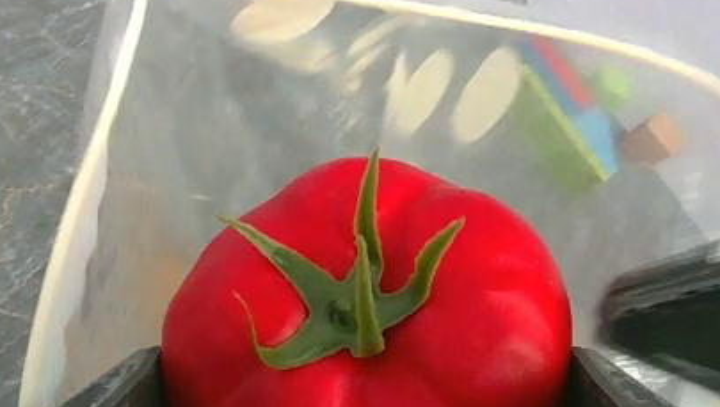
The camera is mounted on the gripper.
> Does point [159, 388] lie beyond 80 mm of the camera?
yes
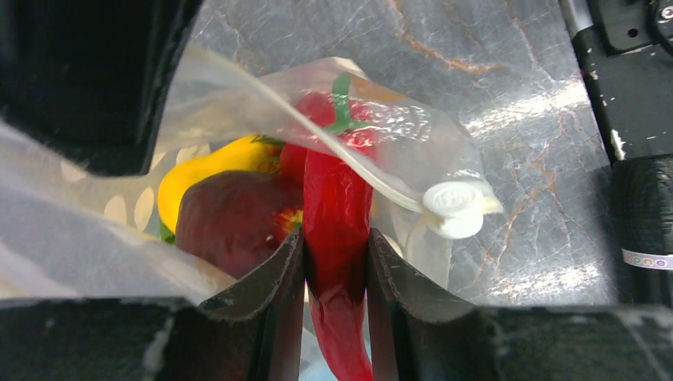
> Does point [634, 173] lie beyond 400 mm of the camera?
no
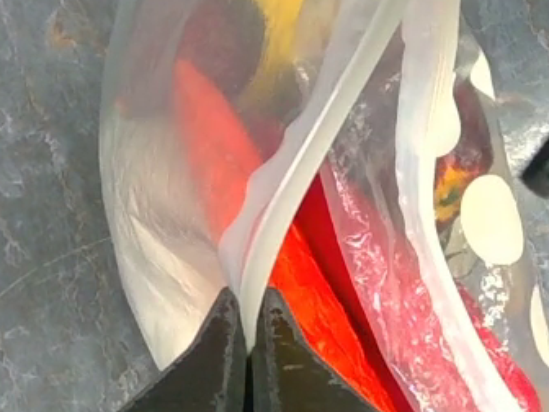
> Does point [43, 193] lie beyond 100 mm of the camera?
yes
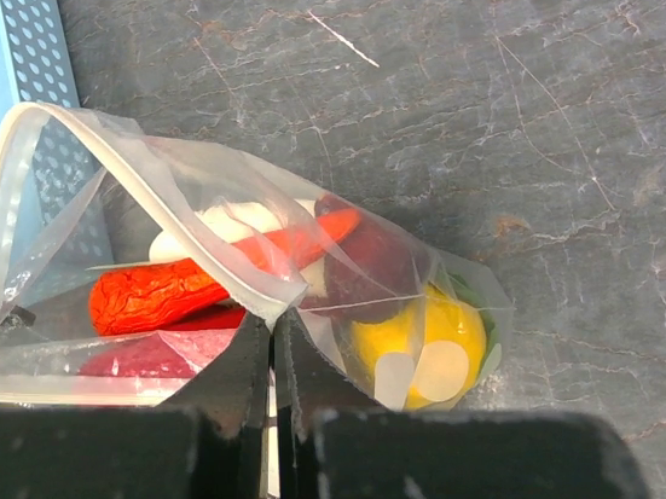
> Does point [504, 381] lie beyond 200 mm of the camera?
yes
